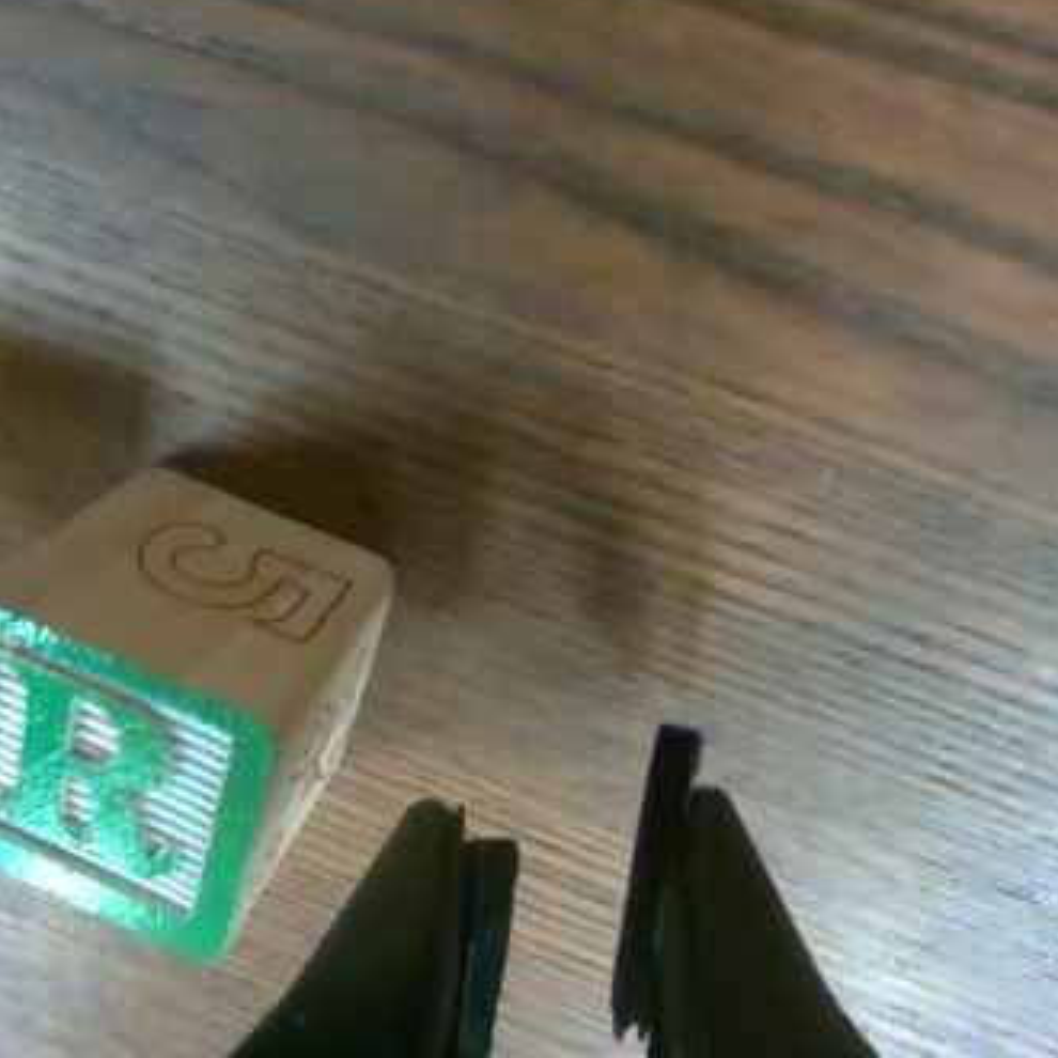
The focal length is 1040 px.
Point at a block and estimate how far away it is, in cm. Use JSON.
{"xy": [165, 639], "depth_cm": 8.7}
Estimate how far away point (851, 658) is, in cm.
10.2
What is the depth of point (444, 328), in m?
0.098
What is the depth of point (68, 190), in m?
0.102
